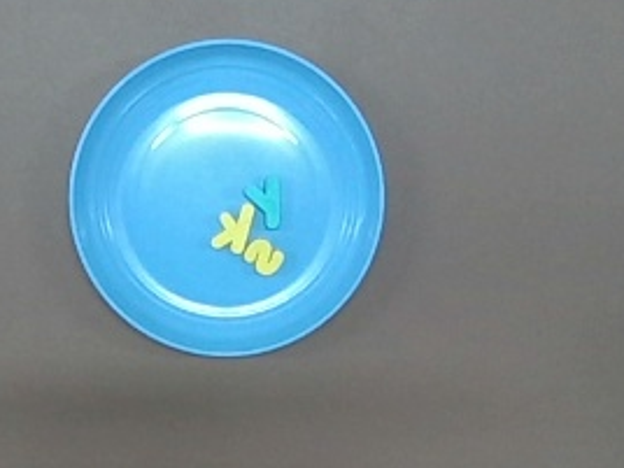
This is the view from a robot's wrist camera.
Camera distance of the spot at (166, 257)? 581 mm.
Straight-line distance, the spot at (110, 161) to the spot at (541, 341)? 312 mm.
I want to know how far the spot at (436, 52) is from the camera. 604 mm.
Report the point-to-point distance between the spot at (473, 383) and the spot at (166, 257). 226 mm.
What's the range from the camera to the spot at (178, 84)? 571 mm.
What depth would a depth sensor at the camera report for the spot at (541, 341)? 629 mm.
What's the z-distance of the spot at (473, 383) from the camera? 624 mm.
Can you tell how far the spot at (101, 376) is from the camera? 589 mm.
